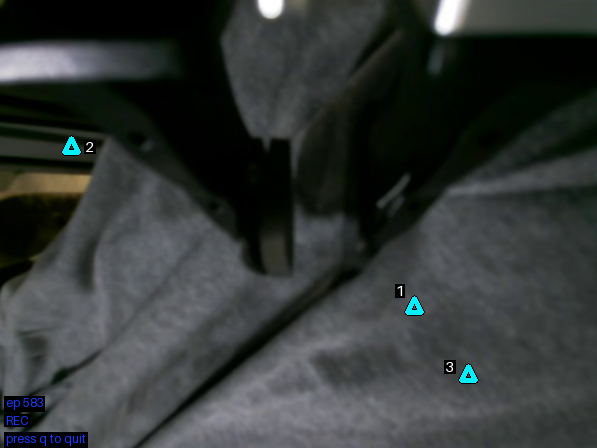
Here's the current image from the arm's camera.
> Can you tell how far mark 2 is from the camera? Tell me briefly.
27.1 cm from the camera.
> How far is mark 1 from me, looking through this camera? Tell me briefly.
The camera is 11.7 cm from mark 1.
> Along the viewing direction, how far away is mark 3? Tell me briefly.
I'd say 11.3 cm.
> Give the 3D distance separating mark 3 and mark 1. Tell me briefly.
About 2.7 cm apart.
